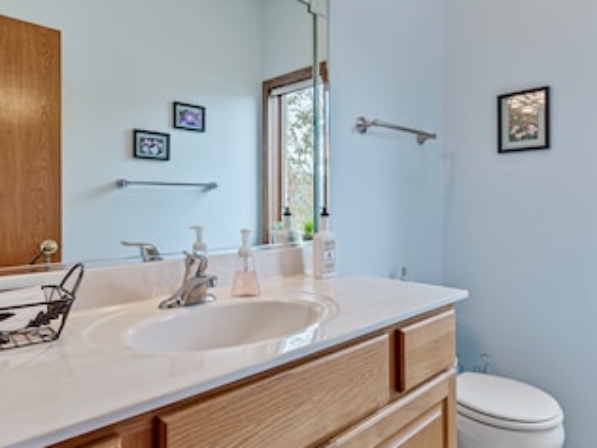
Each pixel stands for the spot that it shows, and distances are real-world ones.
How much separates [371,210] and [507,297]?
77 centimetres

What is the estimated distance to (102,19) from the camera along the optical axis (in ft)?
3.78

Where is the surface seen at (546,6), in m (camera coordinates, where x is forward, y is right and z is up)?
(1.84, 1.09, 0.95)

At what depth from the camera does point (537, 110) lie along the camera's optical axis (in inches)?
73.7

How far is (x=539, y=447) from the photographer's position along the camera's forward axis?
1.44 meters

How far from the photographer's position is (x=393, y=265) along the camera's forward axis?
198 centimetres

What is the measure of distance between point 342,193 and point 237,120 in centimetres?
52

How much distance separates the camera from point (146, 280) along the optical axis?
1.21 metres

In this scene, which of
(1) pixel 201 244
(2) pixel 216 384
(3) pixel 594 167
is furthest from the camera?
(3) pixel 594 167

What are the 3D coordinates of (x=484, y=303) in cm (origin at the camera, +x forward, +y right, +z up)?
(210, 89, -37)

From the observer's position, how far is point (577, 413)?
1.83 metres

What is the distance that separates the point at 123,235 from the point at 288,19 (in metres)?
0.91

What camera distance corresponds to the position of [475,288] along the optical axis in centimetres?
213

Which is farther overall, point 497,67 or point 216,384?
point 497,67

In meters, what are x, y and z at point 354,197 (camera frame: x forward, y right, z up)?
(1.79, 0.23, 0.11)

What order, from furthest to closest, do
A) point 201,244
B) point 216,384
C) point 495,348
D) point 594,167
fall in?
1. point 495,348
2. point 594,167
3. point 201,244
4. point 216,384

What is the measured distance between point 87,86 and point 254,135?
52cm

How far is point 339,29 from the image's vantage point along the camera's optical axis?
5.54 feet

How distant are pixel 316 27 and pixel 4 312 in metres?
1.30

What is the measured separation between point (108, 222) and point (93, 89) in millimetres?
328

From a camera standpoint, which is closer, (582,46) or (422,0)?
(582,46)

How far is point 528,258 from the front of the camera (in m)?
1.94

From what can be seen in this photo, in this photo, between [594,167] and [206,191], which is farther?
[594,167]
